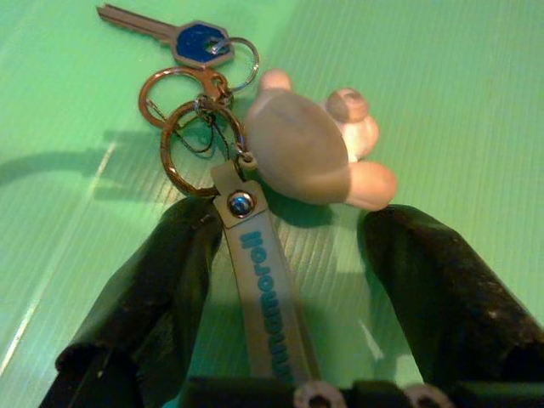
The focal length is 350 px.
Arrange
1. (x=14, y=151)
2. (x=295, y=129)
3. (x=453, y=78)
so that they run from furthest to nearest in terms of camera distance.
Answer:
(x=453, y=78), (x=14, y=151), (x=295, y=129)

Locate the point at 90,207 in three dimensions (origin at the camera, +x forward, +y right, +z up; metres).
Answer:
(0.105, -0.056, -0.002)

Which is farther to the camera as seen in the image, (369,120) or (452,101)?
(452,101)

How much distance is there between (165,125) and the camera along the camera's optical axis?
12.0 centimetres

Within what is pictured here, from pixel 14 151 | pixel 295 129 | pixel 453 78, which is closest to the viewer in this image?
pixel 295 129

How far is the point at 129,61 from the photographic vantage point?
0.119m

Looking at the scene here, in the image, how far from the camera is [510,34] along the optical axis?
145mm

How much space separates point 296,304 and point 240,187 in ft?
0.120

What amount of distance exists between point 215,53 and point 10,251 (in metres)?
0.090

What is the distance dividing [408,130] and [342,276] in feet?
0.202

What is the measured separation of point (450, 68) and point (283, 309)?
0.116 metres

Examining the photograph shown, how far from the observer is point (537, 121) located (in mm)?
131

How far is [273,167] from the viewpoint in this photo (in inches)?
3.36

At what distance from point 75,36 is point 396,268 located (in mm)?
132

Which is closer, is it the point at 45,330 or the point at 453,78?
the point at 45,330

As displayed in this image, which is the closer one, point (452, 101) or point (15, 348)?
point (15, 348)

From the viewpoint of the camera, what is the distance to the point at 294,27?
13.4 cm

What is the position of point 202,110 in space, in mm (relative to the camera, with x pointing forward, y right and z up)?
(110, -22, 29)

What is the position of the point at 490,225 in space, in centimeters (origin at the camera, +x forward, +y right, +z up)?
(11.8, 7.5, -0.9)

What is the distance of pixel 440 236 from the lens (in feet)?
0.246

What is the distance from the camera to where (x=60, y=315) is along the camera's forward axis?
95 mm

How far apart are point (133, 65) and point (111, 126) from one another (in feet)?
0.079

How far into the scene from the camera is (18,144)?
0.109m
